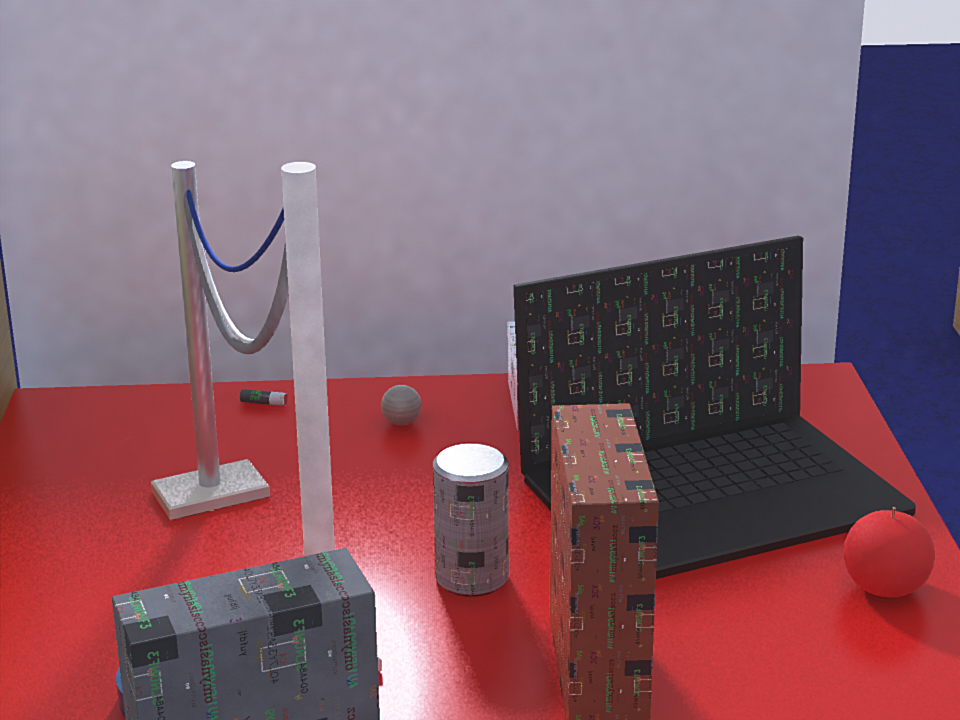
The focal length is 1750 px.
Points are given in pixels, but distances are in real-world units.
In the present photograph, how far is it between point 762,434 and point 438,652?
19.28 inches

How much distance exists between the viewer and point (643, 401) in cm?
175.7

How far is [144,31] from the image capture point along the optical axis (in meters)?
1.891

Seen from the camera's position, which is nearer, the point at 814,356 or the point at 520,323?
the point at 520,323

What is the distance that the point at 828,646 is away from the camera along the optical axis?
1.475m

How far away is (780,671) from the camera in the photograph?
4.734ft

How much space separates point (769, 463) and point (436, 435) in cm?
34.6

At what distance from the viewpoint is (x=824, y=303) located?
2072 mm

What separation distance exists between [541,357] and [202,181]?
0.500 meters

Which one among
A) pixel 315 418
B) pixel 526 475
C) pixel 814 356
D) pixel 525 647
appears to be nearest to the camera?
pixel 315 418

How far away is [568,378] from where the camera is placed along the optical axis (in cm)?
171.5

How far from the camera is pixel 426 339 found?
6.769ft

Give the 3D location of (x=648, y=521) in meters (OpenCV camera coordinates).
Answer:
(0.124, 0.119, 1.287)

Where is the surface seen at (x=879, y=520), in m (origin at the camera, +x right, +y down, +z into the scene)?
(0.348, 0.140, 1.524)

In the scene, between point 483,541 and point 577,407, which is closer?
point 577,407

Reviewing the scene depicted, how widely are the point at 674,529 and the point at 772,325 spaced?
279 mm

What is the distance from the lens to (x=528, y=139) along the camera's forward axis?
1.966 m
